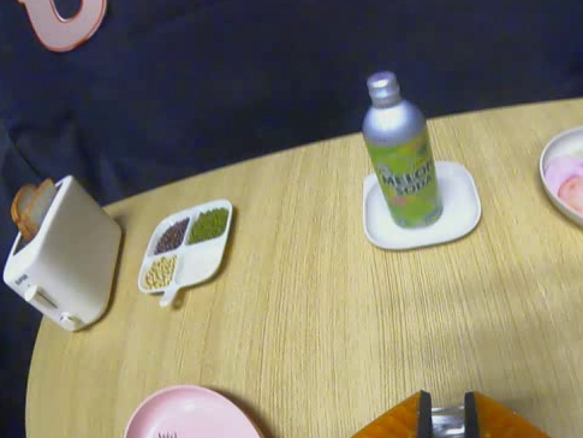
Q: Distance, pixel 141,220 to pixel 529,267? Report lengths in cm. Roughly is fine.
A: Around 66 centimetres.
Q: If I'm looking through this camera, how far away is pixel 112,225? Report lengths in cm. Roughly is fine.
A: Around 67 centimetres.
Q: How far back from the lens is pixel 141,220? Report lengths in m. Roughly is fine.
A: Around 0.72 metres.
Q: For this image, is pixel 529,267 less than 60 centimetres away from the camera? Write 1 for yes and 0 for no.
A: 1
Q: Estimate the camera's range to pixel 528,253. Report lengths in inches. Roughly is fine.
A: Around 13 inches.
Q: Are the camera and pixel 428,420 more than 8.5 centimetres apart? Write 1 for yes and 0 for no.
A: 1
